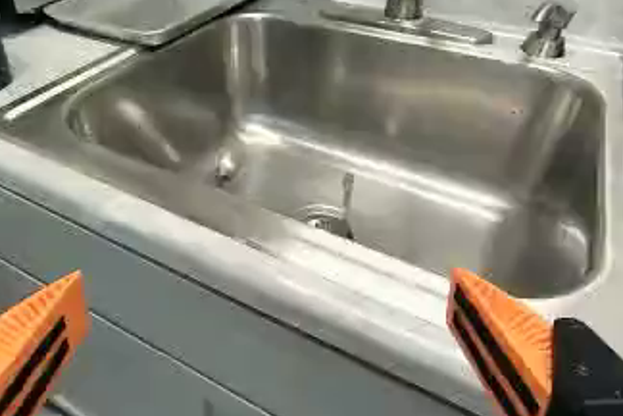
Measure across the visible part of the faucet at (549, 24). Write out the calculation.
Physical size ≈ 7.0 cm
Edges: (541, 57), (555, 1)
Size in the image = √((555 − 541)² + (57 − 1)²) = 58 px
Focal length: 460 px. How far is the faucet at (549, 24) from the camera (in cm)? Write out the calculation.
Distance from the camera = focal length × physical size ÷ size in the image = 460 × 7.0 ÷ 58 = 55.5 cm
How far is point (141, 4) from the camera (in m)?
0.76
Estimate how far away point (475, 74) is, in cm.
60.8
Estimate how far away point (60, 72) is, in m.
0.57
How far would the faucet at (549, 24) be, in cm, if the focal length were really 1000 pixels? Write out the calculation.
Distance from the camera = focal length × physical size ÷ size in the image = 1000 × 7.0 ÷ 58 = 120.7 cm
